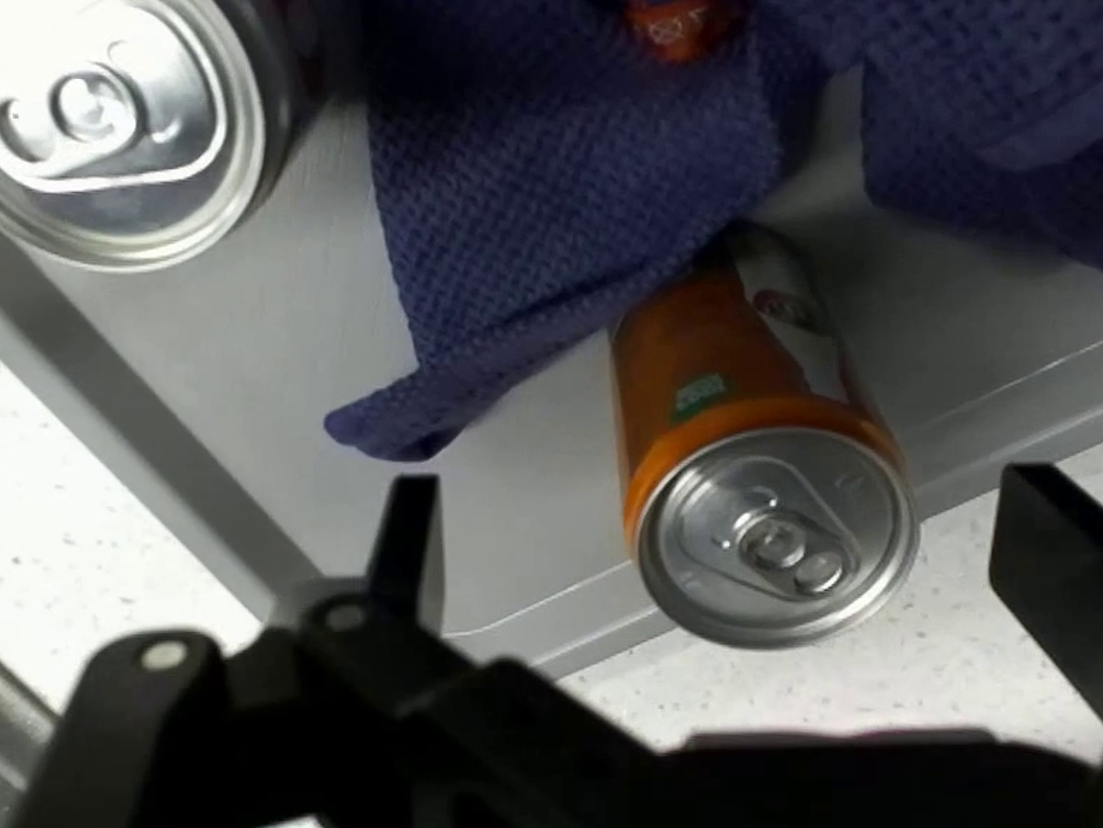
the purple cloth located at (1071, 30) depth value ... 15.5cm.
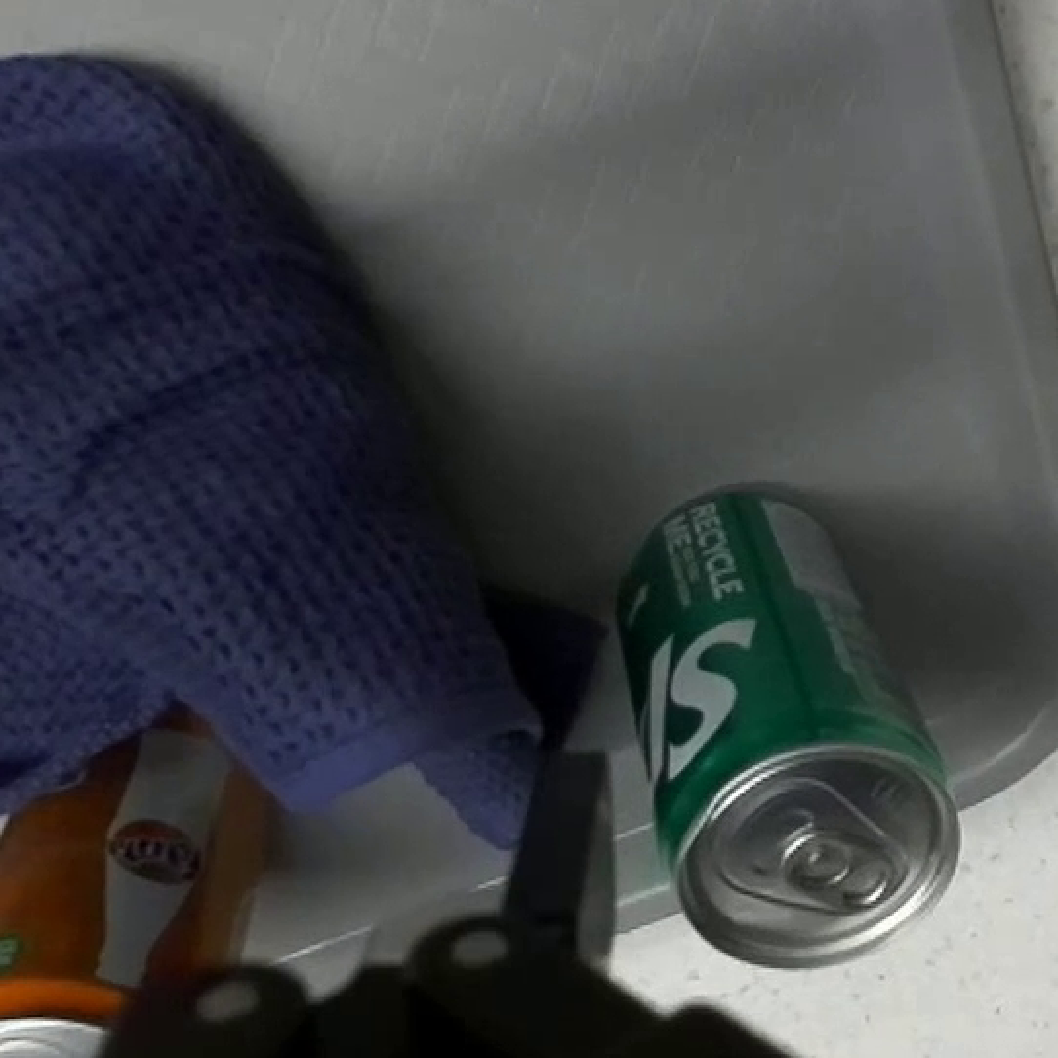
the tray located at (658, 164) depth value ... 29.7cm.
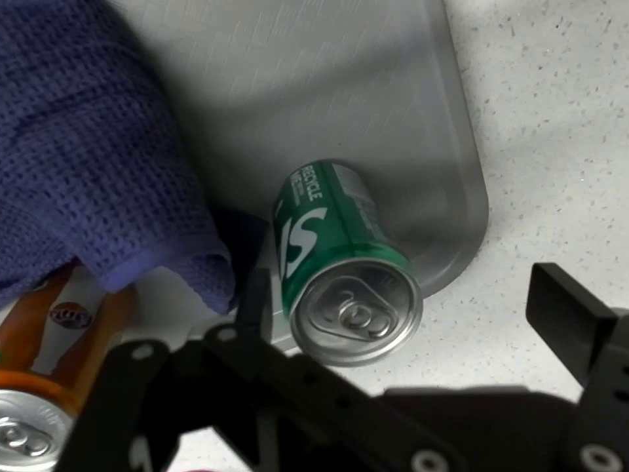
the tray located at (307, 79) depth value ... 24.7cm.
